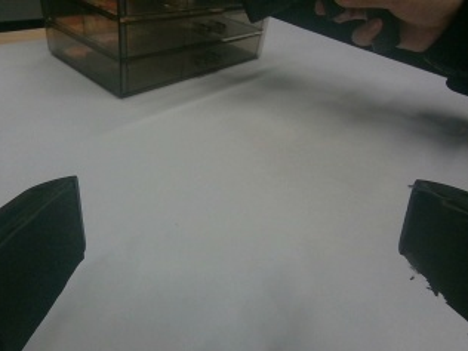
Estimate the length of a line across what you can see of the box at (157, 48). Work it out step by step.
True size: about 26.1 cm
Edges: (49, 48), (259, 48)
Size in the image = 259 - 49 = 210 px
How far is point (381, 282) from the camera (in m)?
0.19
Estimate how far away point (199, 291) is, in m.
0.17
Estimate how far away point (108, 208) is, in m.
0.20
